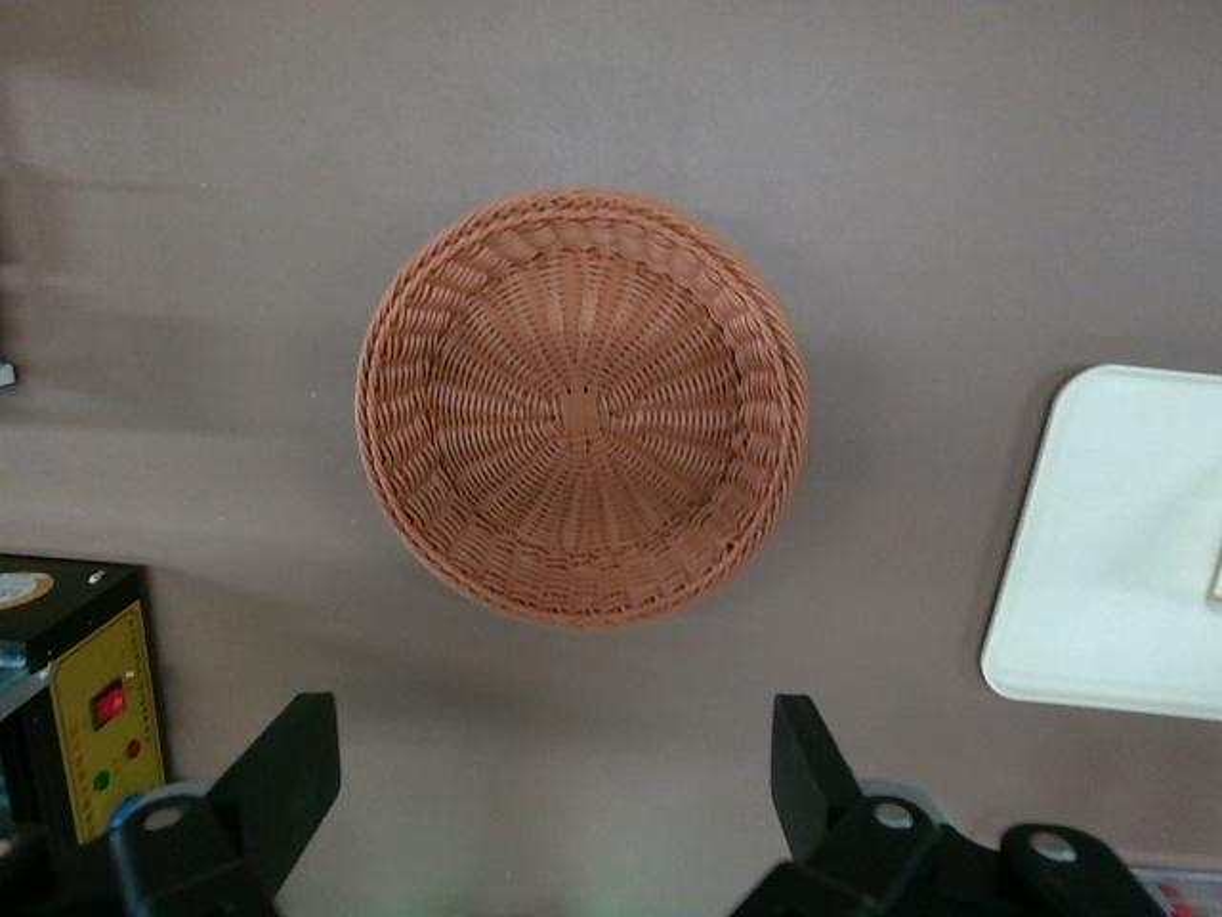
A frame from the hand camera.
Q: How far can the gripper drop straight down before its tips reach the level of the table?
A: I'd estimate 379 mm.
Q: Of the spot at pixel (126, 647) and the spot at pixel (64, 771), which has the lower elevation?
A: It's the spot at pixel (126, 647).
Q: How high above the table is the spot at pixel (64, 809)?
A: Its height is 114 mm.
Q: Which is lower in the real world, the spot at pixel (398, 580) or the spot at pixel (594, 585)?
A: The spot at pixel (398, 580) is lower.
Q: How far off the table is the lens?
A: It's 520 mm up.
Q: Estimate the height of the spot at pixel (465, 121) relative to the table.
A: It's 0 mm up.
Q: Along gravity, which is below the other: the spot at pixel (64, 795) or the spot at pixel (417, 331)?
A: It's the spot at pixel (417, 331).
